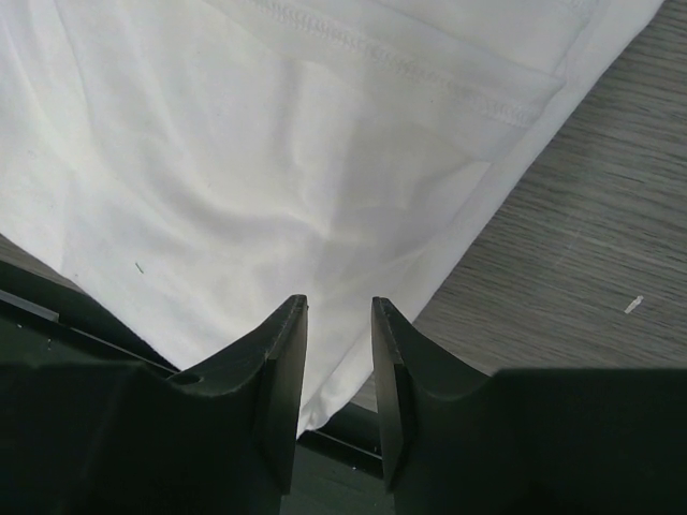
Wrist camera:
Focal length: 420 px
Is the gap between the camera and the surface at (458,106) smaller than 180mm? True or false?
true

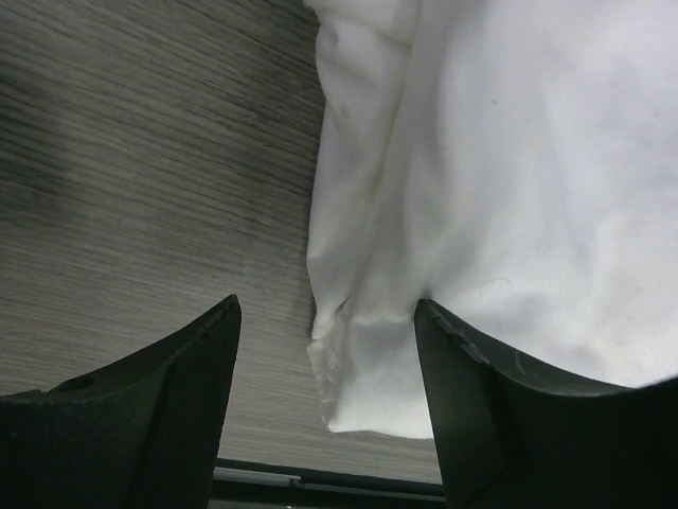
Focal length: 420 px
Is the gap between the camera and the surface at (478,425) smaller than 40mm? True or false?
false

